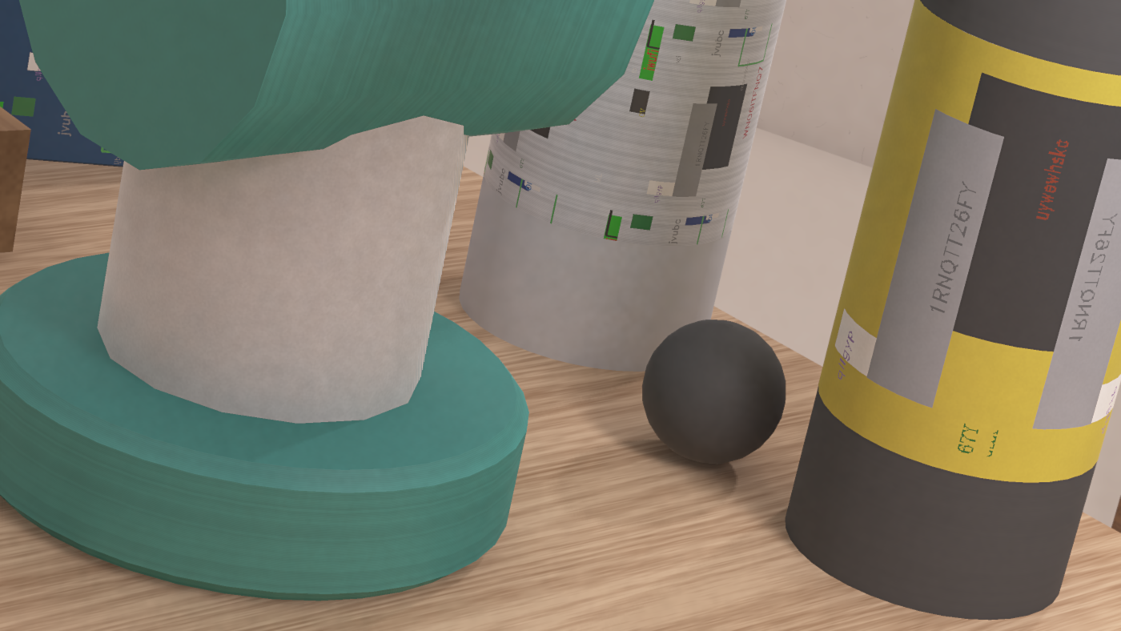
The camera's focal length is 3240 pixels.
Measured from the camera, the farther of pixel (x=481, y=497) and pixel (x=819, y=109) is pixel (x=819, y=109).
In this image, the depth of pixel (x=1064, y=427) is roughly 823 mm.
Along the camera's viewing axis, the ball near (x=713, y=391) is 874 mm out.
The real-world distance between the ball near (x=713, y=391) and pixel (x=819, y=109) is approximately 3212 mm.
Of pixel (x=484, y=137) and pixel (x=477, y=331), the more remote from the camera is pixel (x=484, y=137).
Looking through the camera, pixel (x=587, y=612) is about 798 mm away.
